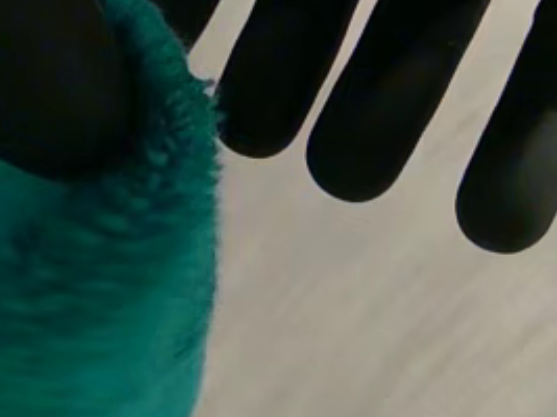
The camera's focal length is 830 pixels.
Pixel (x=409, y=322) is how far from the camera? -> 0.54 m
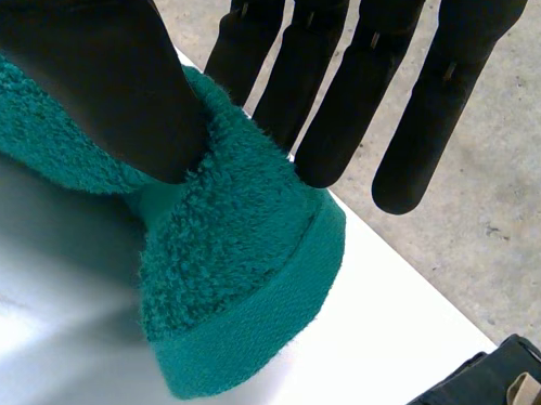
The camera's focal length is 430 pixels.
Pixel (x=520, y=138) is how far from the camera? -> 0.52 m
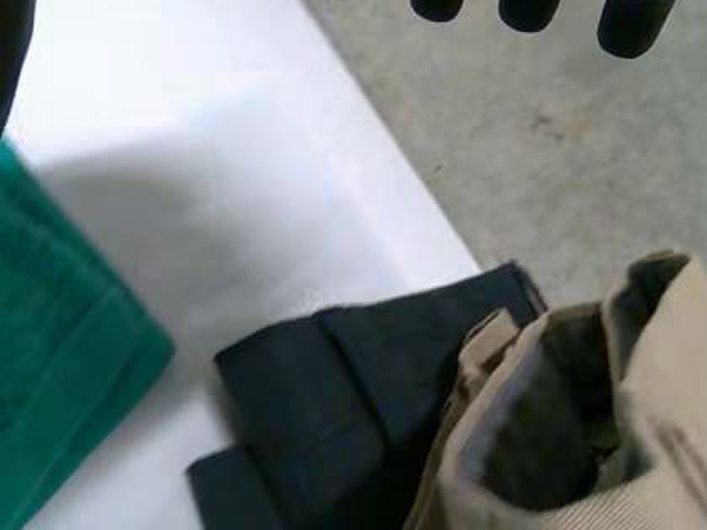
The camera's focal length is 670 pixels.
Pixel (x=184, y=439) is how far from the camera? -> 0.19 m
